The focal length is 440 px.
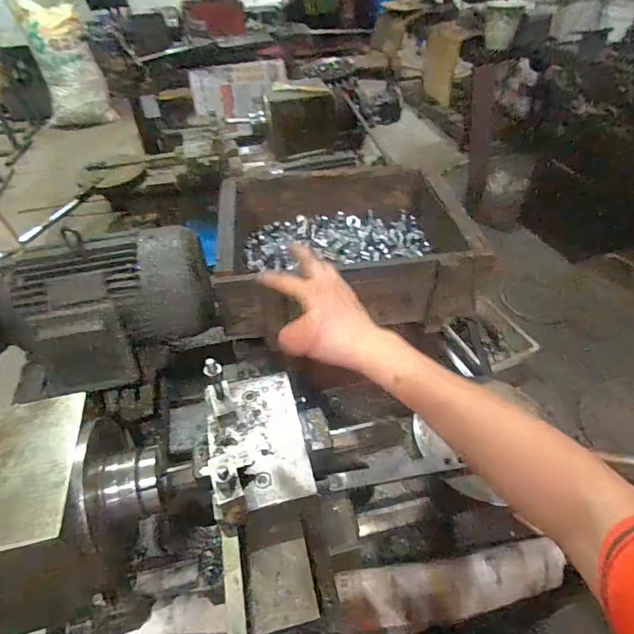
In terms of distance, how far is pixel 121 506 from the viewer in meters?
0.45

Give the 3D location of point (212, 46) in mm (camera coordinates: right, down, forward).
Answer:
(-594, -1545, 2499)

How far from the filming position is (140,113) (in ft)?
8.36

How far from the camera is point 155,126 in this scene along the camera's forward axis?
8.497ft

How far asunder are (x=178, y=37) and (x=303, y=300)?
2581 millimetres

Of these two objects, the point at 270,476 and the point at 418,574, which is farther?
the point at 418,574

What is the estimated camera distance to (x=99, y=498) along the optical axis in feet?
1.44

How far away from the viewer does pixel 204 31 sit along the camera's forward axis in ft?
8.06

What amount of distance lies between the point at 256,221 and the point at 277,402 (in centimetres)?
44.5

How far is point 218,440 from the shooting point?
1.770ft

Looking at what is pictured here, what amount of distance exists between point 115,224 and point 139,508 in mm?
1079

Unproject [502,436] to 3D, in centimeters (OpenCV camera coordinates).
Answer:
(14.9, 9.6, 35.3)

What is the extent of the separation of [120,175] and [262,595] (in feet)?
3.79

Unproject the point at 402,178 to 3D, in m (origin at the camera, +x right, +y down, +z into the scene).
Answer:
(0.170, -0.274, 0.867)

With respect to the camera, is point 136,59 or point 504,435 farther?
point 136,59

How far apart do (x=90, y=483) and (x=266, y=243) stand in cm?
49.8

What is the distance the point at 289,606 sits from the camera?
44.6 cm

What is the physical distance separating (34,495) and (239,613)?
22.3 cm

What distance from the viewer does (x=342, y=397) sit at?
2.632ft

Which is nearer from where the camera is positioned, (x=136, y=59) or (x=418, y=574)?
(x=418, y=574)

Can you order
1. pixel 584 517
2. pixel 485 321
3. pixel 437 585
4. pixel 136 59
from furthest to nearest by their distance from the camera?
pixel 136 59 > pixel 485 321 > pixel 437 585 > pixel 584 517

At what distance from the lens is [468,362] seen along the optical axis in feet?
2.86

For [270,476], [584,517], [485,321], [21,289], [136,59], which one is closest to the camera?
[584,517]
